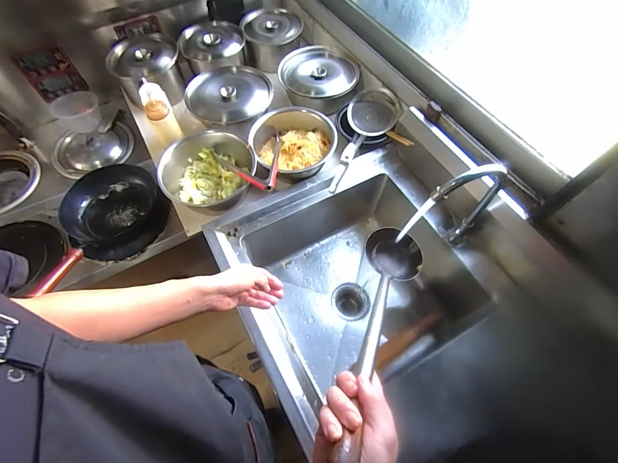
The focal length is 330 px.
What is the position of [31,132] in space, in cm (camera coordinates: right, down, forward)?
(-105.0, -37.6, 121.4)

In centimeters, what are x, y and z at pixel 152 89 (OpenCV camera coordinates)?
(-42.4, -38.4, 86.7)

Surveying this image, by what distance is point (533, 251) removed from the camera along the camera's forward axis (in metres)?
0.778

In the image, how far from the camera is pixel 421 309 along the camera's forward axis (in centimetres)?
98.6

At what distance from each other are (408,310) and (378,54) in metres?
0.813

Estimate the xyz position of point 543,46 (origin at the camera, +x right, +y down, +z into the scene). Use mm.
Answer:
(1085, -856, 1491)

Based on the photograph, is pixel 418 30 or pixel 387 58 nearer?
pixel 418 30

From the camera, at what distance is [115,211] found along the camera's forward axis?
3.353 ft

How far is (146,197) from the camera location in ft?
3.381

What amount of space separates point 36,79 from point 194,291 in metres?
1.116

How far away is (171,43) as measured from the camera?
110.2 centimetres

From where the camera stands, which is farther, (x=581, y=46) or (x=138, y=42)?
(x=581, y=46)

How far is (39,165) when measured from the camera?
1.144 m

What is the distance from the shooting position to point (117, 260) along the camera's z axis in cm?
93.2

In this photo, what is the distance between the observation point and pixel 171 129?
0.895 meters

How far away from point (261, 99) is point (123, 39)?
21.36 inches

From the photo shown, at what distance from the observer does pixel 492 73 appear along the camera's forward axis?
1.688 metres

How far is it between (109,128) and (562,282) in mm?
1455

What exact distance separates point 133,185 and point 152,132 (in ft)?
0.757

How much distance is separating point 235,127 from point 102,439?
83.2 centimetres

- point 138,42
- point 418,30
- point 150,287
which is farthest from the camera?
point 138,42

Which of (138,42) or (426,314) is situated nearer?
(426,314)

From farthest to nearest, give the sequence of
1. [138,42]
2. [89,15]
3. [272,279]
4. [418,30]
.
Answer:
[138,42] → [89,15] → [418,30] → [272,279]
